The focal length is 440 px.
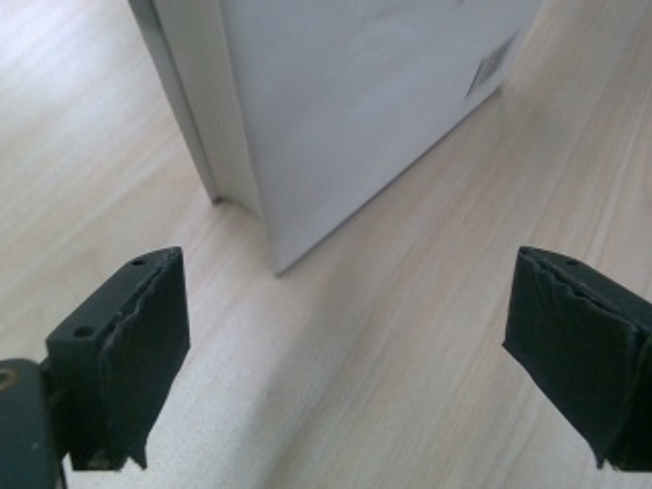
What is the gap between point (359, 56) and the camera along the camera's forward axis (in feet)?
0.39

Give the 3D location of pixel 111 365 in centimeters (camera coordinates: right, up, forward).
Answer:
(-3.2, -1.8, 6.3)

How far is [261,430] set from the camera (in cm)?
15.1

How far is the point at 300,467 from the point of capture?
0.481 feet

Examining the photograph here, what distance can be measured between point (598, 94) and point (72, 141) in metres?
0.25

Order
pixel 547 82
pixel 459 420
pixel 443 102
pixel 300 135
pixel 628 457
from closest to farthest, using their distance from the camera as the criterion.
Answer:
pixel 628 457, pixel 300 135, pixel 459 420, pixel 443 102, pixel 547 82

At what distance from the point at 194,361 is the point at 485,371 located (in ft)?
0.35

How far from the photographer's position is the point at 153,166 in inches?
7.73

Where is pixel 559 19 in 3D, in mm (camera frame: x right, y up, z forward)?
(125, 121, 243)

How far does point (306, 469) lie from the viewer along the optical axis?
14.6 cm

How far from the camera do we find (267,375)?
159mm

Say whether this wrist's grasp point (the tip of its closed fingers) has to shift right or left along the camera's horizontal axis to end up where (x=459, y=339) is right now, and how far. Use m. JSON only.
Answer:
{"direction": "right", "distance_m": 0.046}

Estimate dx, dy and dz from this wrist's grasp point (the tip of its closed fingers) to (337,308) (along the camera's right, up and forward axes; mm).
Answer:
(0, -17, 57)

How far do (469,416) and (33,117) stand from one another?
0.762ft

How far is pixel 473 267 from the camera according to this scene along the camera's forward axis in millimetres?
179

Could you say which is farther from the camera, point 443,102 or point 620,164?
point 620,164

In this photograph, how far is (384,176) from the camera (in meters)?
0.18

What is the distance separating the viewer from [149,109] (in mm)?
210

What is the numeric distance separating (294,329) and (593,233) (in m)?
0.13

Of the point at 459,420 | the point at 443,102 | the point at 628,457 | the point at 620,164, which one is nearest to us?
the point at 628,457

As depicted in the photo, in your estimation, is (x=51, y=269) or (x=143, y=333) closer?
(x=143, y=333)

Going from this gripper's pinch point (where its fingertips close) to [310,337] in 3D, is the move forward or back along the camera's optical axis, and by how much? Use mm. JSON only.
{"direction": "forward", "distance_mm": 52}

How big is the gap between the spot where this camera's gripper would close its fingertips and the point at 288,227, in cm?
4.7

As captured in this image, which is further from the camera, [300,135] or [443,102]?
[443,102]

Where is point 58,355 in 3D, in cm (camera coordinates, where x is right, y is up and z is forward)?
(-3.8, -1.6, 6.0)

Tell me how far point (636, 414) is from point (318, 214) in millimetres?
116

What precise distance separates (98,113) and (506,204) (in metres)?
0.19
